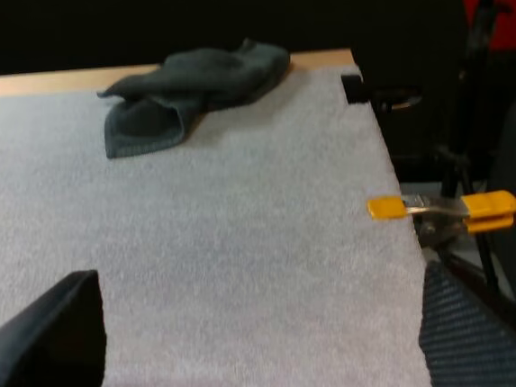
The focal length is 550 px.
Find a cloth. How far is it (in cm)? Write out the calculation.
Location: (198, 81)
Endpoints: (104, 132), (282, 48)
Span in the image = sqrt((282 - 104)^2 + (132 - 48)^2) = 197 px
True span ≈ 26.7 cm
Distance = focal length * true span / span in the image = 550 * 26.7 / 197 = 74.5 cm
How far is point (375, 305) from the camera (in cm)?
47.4
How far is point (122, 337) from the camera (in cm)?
47.0
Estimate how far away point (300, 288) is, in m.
0.493
